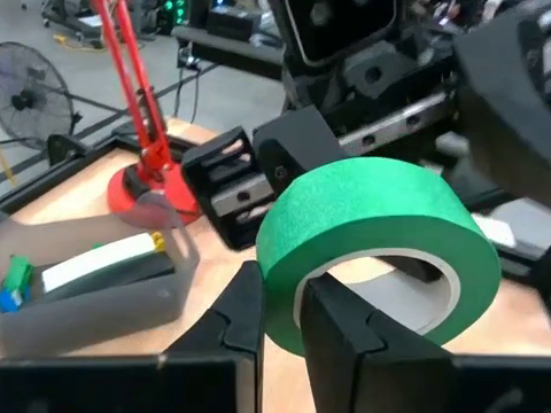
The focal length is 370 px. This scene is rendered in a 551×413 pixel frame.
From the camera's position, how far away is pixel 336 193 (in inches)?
3.62

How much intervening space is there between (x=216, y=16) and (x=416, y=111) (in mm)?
844

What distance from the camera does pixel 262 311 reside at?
0.08m

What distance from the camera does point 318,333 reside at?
84 mm

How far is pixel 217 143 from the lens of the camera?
15.0 cm

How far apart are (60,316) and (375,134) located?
27.9 cm

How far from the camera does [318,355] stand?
0.280 feet

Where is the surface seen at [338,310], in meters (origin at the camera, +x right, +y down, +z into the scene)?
(0.012, 0.021, 0.076)

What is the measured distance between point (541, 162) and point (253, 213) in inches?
4.22

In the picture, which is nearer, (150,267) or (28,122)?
(150,267)

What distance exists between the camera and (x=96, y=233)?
41.4 cm

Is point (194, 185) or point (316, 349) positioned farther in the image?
point (194, 185)

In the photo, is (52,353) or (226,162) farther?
(52,353)

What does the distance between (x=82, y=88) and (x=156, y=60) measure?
114.4 centimetres

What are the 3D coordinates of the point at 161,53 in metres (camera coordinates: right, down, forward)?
(-1.279, -1.709, 4.052)

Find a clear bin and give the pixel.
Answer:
[82, 310]

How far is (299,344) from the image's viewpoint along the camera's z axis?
0.357 feet

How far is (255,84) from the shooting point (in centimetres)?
349.0
